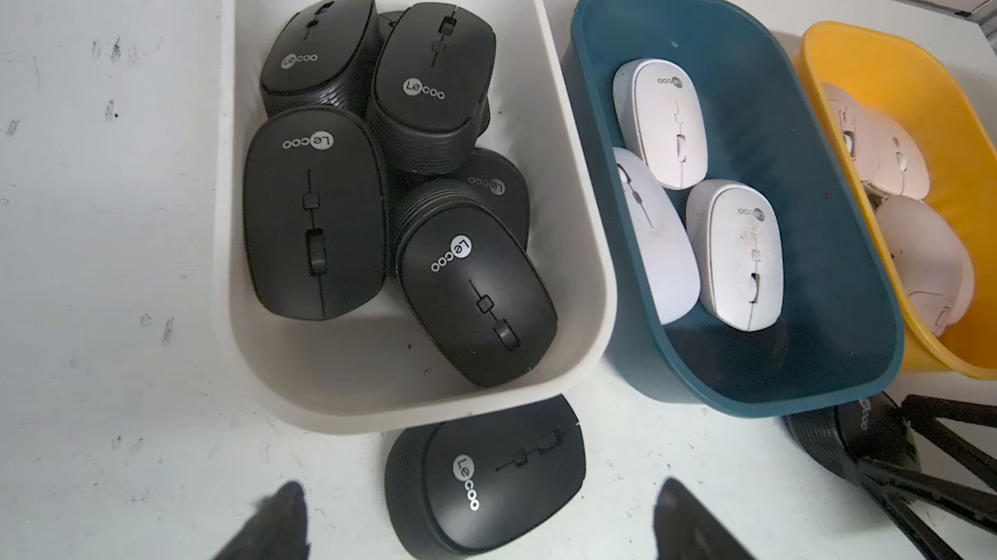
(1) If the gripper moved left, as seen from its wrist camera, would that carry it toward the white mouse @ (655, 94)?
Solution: no
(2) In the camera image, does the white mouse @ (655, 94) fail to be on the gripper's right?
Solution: no
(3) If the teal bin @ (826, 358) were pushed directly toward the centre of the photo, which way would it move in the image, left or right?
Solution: left
